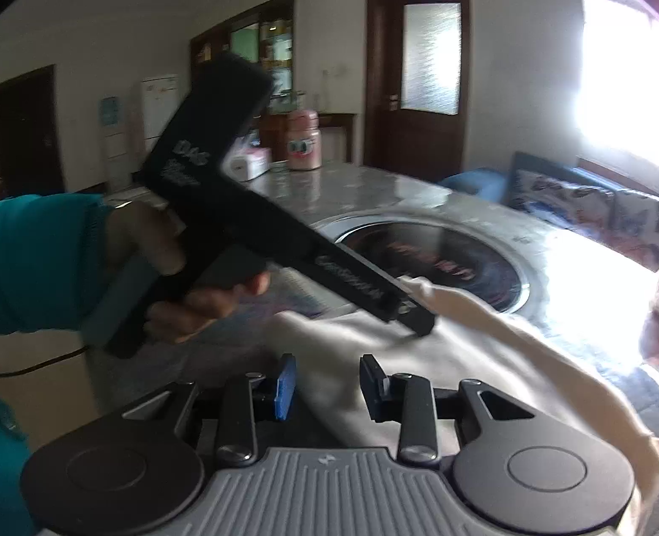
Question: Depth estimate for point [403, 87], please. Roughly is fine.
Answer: 229cm

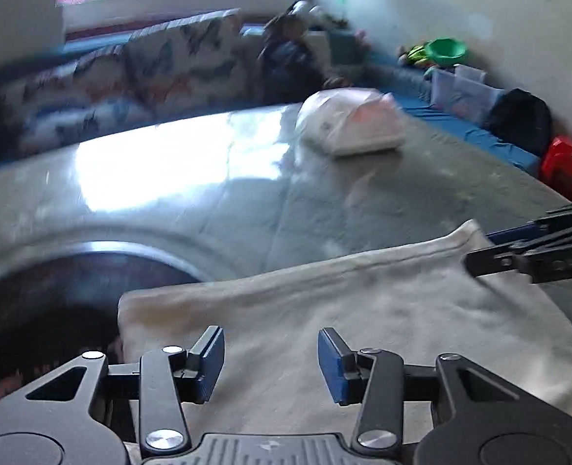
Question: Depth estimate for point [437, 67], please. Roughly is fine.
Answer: 192cm

